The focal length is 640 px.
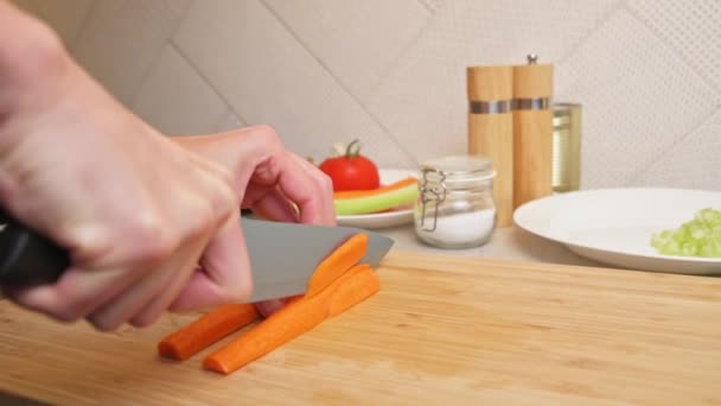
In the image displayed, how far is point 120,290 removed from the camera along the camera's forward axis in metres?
0.33

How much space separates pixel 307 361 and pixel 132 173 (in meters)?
0.34

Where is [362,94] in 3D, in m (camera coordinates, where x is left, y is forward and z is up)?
(0.00, 1.31, 0.22)

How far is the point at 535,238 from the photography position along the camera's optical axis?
3.16 feet

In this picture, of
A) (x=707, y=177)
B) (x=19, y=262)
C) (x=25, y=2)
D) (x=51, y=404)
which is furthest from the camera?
(x=25, y=2)

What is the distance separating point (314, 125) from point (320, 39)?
7.1 inches

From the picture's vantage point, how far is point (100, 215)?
0.30 metres

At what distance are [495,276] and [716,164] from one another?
1.79 ft

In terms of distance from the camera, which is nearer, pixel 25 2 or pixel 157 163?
pixel 157 163

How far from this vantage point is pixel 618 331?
2.03ft

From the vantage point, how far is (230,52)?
4.80 feet

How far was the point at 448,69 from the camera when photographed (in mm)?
1214

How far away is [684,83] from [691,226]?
35cm

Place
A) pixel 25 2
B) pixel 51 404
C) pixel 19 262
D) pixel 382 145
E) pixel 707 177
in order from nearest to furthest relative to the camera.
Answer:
pixel 19 262, pixel 51 404, pixel 707 177, pixel 382 145, pixel 25 2

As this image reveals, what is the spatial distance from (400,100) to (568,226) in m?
0.47

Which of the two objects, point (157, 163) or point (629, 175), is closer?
point (157, 163)

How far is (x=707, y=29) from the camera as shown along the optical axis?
1.02 meters

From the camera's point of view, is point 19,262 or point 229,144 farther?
point 229,144

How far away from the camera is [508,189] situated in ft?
3.34

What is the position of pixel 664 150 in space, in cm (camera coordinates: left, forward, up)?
(-52, 109, 9)

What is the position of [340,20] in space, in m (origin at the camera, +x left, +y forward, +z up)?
(0.04, 1.30, 0.37)

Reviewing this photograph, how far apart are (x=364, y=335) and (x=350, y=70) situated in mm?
779

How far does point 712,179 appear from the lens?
1077 mm
